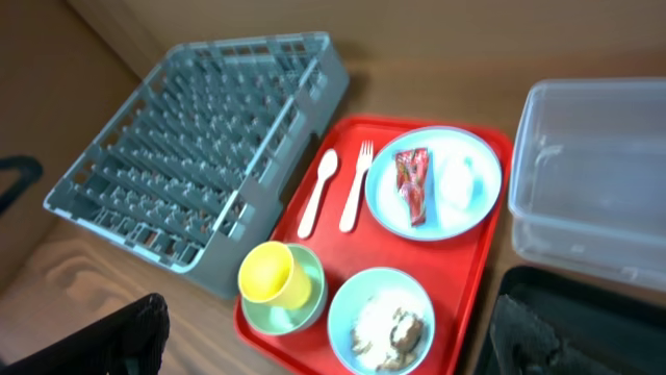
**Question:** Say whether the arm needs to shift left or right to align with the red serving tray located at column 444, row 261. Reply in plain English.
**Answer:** The answer is right.

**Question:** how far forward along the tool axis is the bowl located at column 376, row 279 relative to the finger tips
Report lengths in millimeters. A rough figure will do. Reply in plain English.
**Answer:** Approx. 268 mm.

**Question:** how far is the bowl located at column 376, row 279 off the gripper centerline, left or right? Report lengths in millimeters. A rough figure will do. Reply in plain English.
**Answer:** That's 57 mm to the right.

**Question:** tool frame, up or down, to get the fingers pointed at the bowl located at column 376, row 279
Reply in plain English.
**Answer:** It's down in the gripper's frame.

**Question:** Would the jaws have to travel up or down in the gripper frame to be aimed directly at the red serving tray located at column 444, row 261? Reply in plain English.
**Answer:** Move down.

